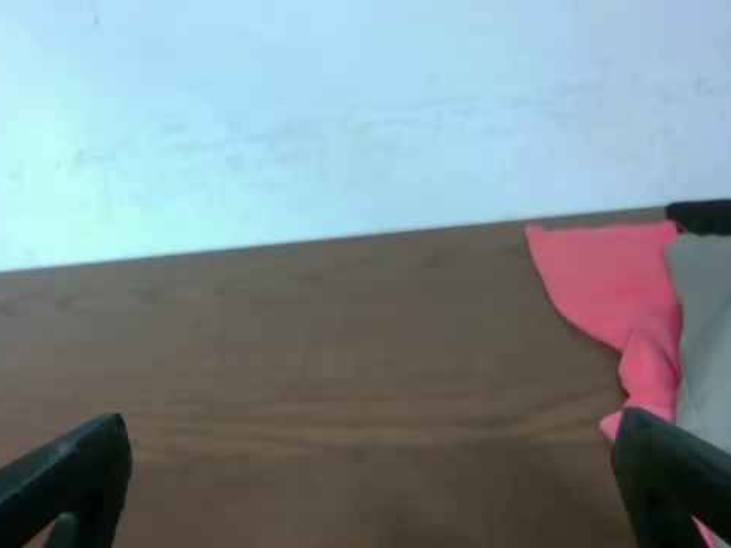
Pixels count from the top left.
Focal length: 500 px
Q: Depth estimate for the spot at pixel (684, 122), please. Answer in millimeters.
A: I'd estimate 532 mm.
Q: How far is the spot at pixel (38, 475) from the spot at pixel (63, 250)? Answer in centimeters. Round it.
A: It comes to 70 cm.
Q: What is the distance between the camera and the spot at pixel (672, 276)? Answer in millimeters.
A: Close to 423 mm.
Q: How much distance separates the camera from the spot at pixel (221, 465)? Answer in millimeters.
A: It's 339 mm away.
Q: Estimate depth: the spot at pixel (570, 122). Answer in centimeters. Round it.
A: It's roughly 54 cm from the lens.
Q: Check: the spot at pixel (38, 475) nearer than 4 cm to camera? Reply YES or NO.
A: NO
